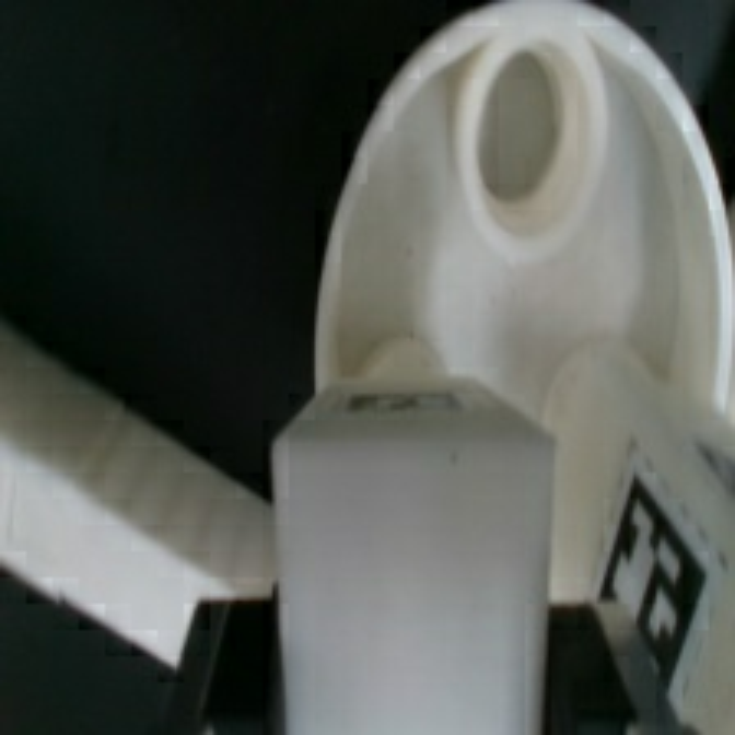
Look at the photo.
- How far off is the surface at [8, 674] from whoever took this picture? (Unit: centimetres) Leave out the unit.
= 19.2
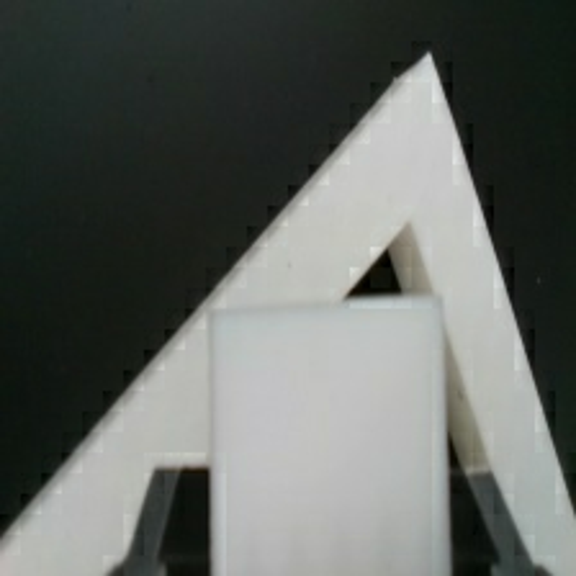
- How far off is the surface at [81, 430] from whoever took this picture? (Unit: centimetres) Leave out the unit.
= 14.2
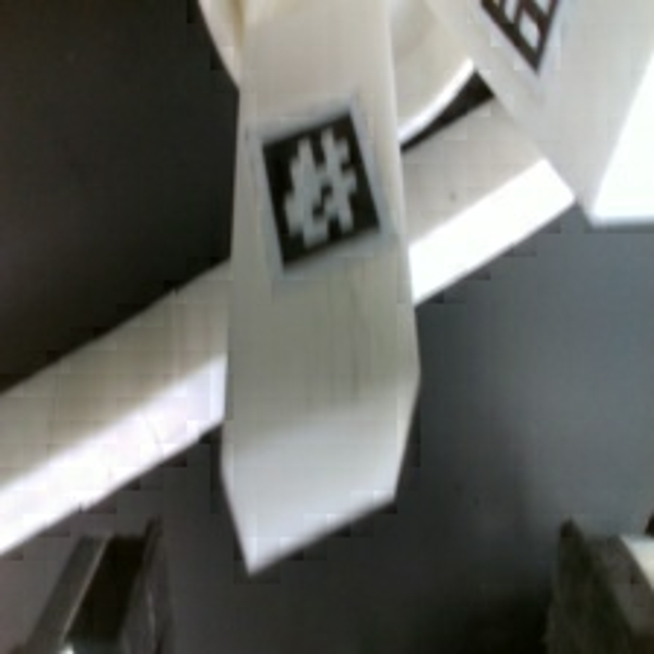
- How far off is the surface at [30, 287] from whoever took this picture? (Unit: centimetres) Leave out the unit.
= 17.6
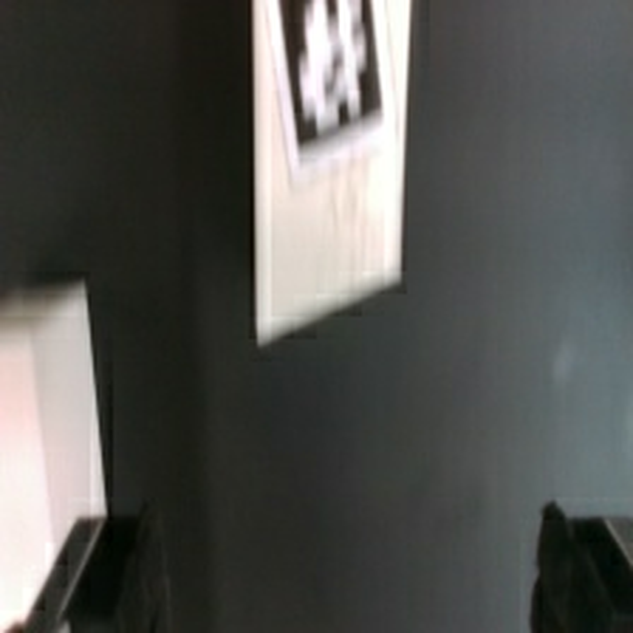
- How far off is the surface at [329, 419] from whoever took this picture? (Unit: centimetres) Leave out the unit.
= 14.5
